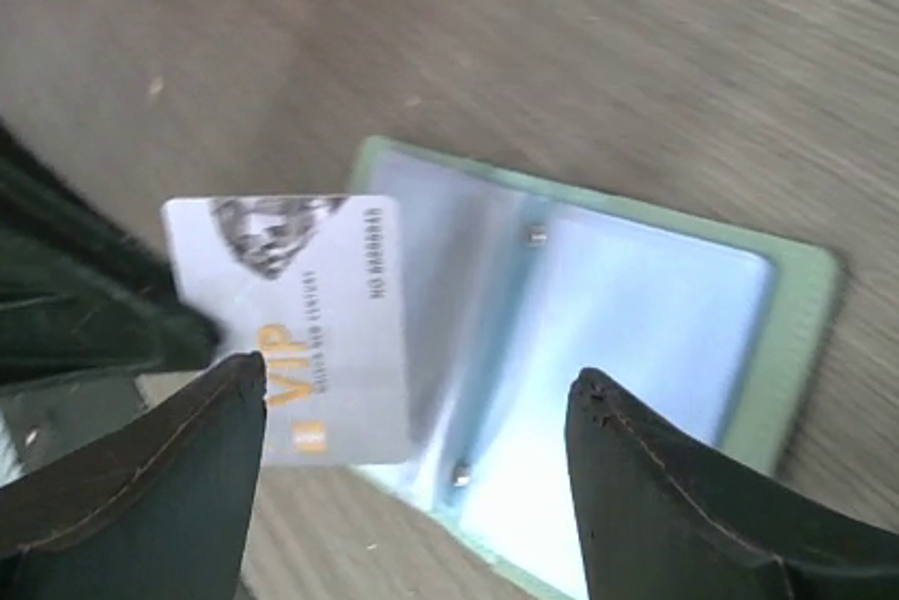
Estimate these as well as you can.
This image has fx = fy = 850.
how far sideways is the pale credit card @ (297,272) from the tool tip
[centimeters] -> 2.8 cm left.
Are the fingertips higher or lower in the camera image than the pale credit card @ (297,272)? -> The fingertips are lower in the camera image.
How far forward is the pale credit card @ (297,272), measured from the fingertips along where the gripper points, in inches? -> That'd be 1.8 in.
